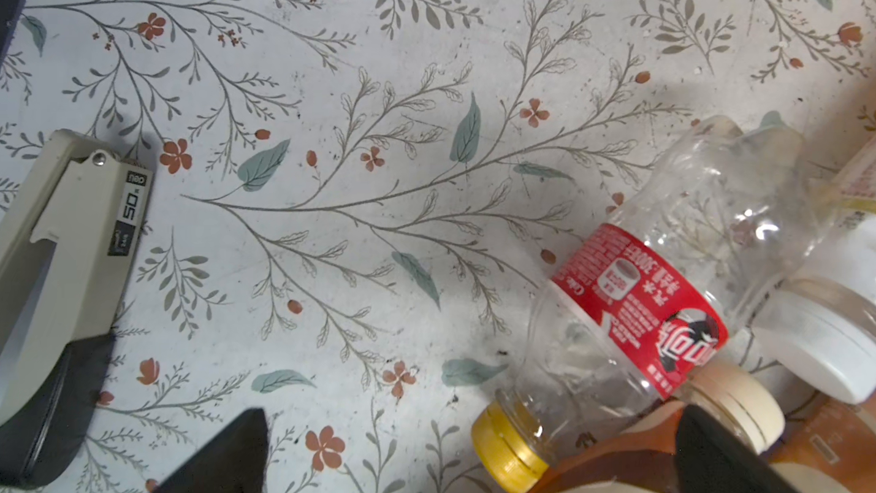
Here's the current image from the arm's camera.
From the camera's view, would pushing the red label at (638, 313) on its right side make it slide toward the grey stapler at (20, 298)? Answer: yes
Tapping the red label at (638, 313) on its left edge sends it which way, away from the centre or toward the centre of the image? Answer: away from the centre
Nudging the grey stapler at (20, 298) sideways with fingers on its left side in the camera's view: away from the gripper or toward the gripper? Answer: toward the gripper
